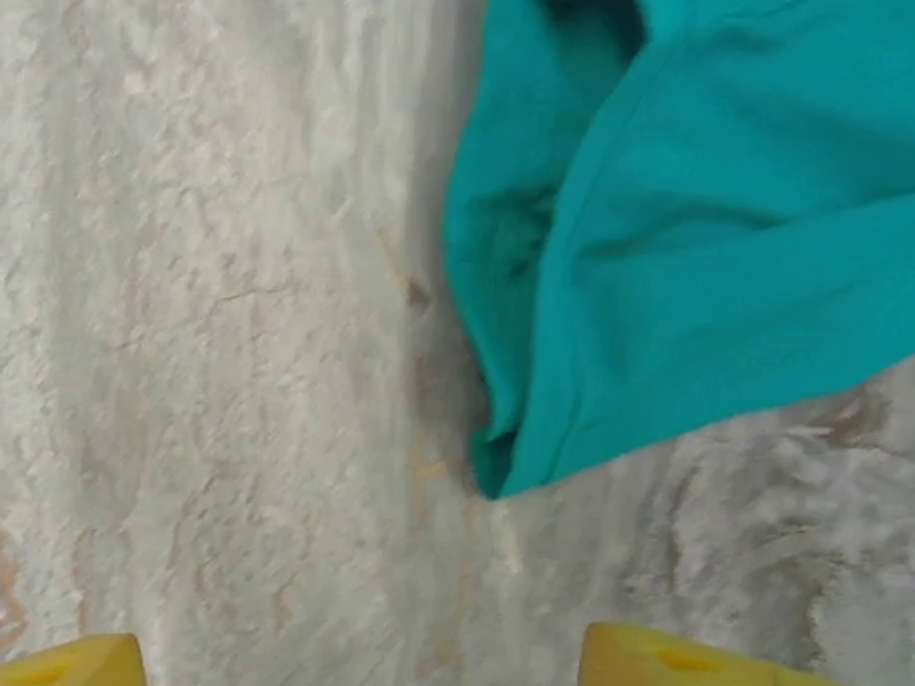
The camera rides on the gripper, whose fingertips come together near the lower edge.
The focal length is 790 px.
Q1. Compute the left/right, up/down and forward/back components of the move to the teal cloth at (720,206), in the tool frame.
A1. Move 93 mm to the right, 24 mm up and 128 mm forward.

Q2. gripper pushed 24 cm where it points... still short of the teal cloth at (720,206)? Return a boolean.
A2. False

